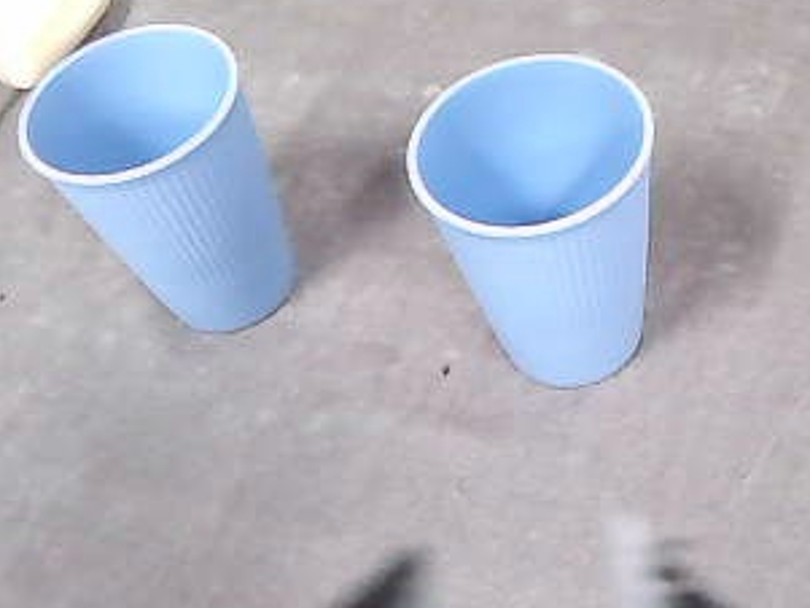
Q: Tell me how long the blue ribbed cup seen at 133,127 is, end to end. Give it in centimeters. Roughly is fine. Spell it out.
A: twelve centimetres
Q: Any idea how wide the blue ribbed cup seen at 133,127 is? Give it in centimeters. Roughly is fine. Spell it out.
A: seven centimetres
